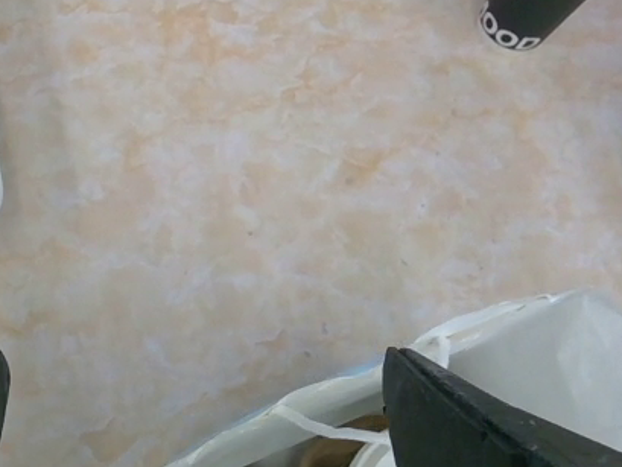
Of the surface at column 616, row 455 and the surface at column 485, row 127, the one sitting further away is the surface at column 485, row 127.
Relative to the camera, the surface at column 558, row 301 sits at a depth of twenty-nine centimetres.
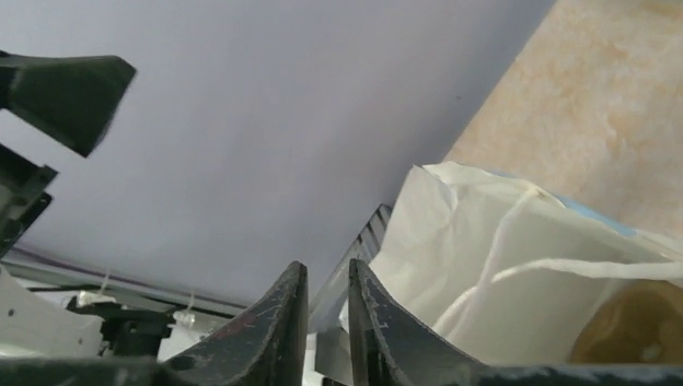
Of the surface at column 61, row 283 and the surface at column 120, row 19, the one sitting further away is the surface at column 61, row 283.
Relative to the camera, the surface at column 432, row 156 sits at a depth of seventy-six centimetres.
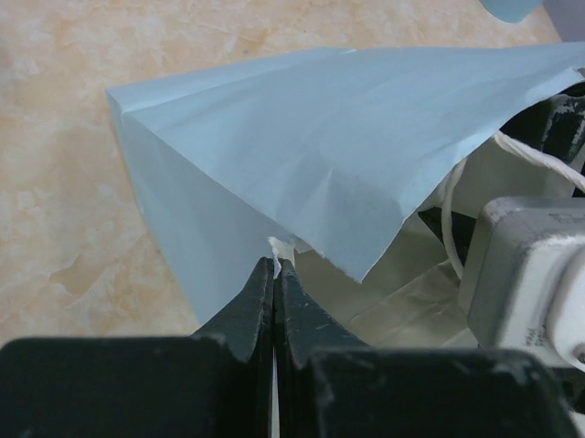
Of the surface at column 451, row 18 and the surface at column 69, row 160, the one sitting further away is the surface at column 451, row 18.
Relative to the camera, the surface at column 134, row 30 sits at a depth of forty centimetres.
